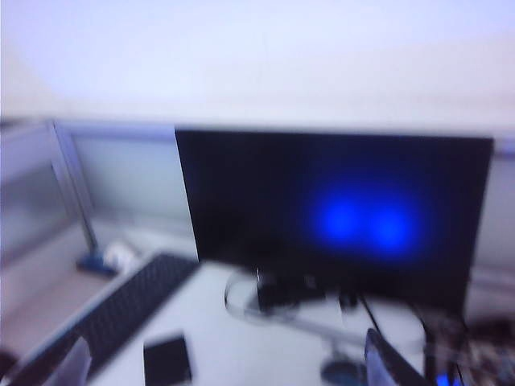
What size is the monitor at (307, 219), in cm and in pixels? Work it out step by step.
True span: about 53.4 cm
Edges: (190, 215), (477, 225)
Span in the image = sqrt((477 - 190)^2 + (225 - 215)^2) = 287 px
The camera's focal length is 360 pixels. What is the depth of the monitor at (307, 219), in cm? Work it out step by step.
Depth = focal length * true span / span in the image = 360 * 53.4 / 287 = 67.0 cm
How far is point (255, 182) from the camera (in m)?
0.685
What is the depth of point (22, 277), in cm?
93.8
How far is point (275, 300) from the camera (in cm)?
78.8
